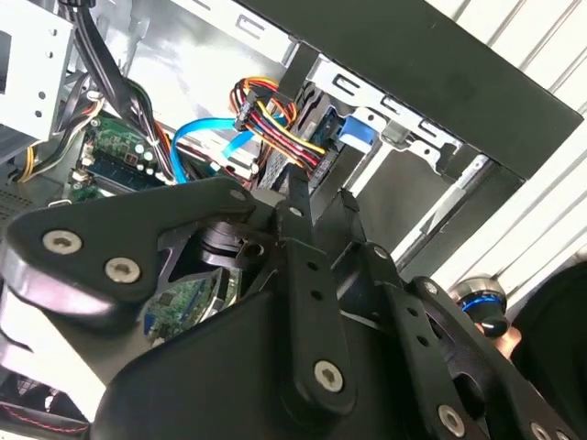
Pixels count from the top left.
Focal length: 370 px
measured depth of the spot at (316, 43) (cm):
14.8
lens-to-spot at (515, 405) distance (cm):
8.1
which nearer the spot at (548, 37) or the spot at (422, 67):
spot at (422, 67)
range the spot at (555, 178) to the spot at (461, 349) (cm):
37.3
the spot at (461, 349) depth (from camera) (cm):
9.9
